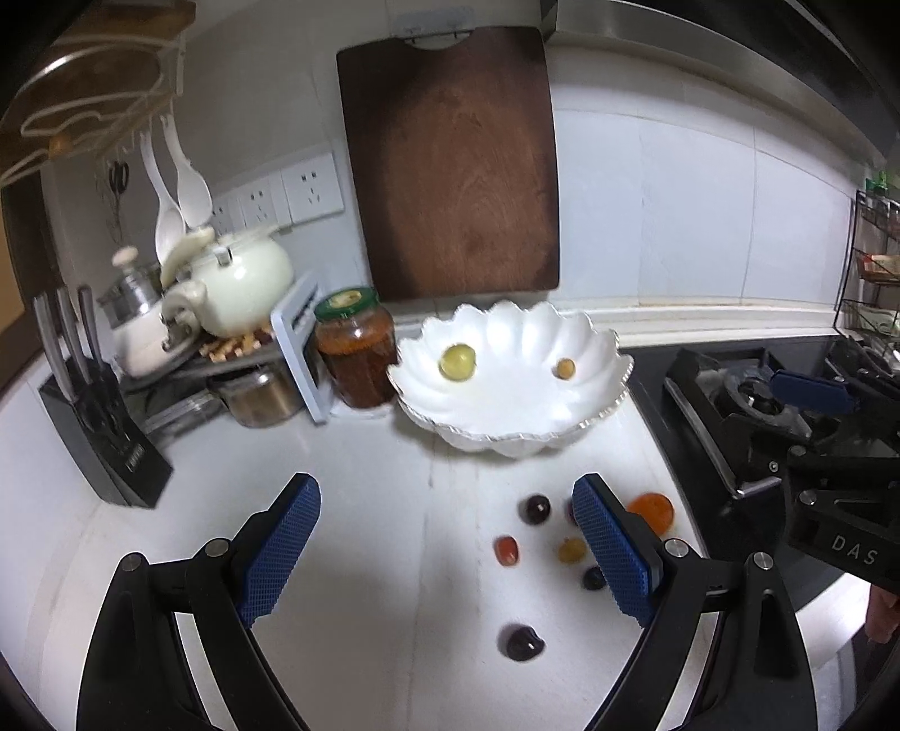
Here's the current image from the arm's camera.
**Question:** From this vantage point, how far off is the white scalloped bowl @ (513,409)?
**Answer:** 0.405 m

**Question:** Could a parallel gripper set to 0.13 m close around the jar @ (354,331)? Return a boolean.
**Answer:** true

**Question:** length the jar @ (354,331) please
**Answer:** 0.156 m

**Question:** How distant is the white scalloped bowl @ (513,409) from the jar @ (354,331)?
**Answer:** 0.208 m

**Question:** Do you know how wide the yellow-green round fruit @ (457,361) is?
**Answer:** 0.047 m

